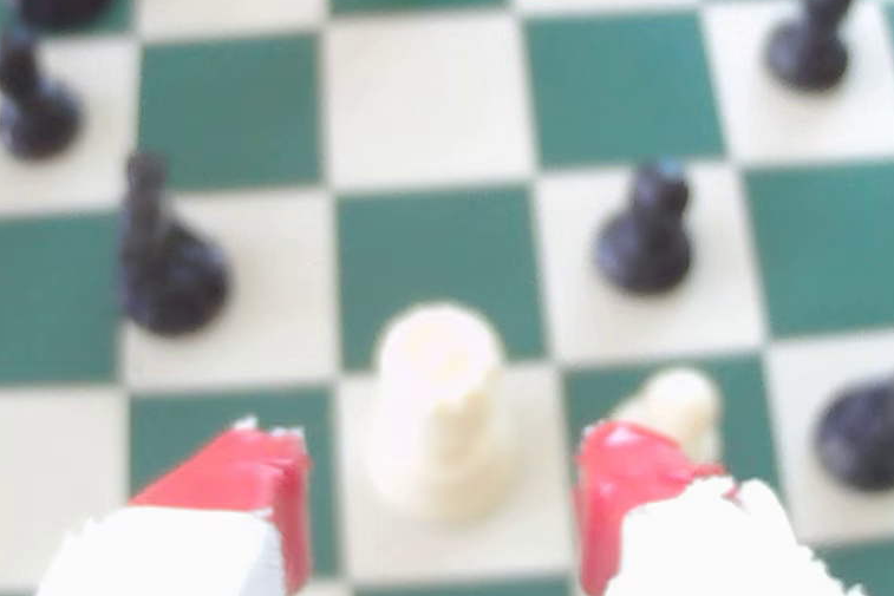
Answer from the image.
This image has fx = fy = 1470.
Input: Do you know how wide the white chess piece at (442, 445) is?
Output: 2.2 cm.
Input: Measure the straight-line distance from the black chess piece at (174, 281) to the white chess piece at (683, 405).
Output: 8.7 cm.
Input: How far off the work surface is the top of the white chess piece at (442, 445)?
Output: 3.6 cm.
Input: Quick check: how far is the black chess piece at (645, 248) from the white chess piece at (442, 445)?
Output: 5.4 cm.
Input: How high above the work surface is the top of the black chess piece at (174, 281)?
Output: 3.7 cm.
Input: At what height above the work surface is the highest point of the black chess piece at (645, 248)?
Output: 2.8 cm.
